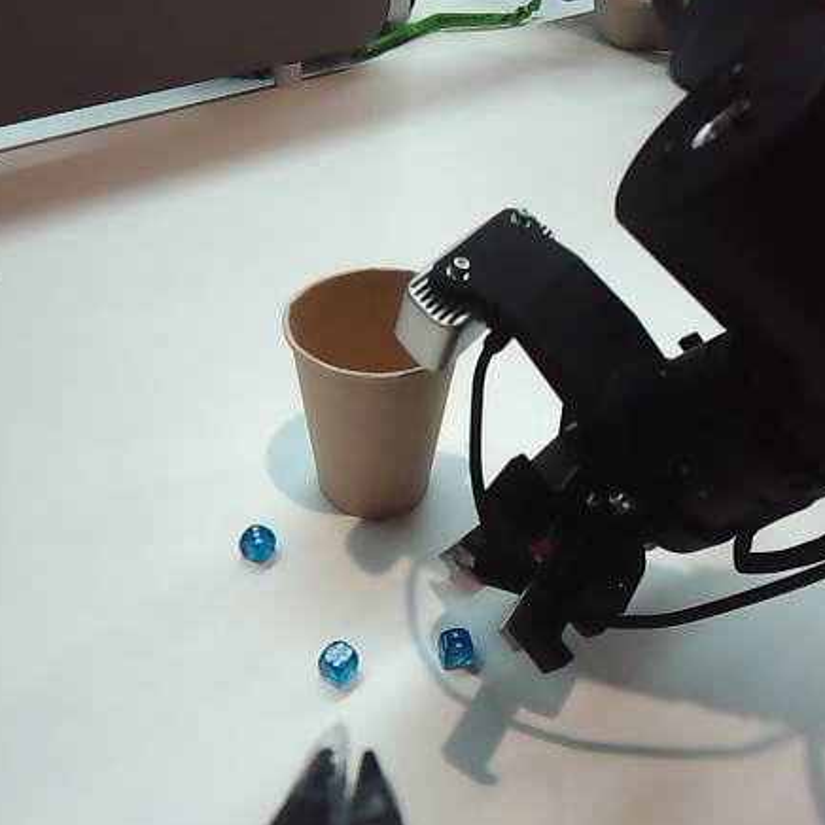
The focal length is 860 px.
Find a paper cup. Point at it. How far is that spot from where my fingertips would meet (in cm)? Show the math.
Where the fingertips would meet: at (342, 785), depth ~ 9.5 cm
Paper cup: at (375, 405), depth ~ 33.0 cm
Forward = object depth - fingertip depth = 33.0 - 9.5 = 23.5 cm
Right of the fingertips ~ -1.0 cm
Down from the fingertips ~ -5.2 cm
Distance = sqrt(forward**2 + right**2 + down**2) = sqrt(23.5**2 + (-1.0)**2 + (-5.2)**2) = 24.1 cm
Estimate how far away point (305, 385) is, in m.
0.34
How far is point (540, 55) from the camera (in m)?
0.81
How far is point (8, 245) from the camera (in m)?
0.53
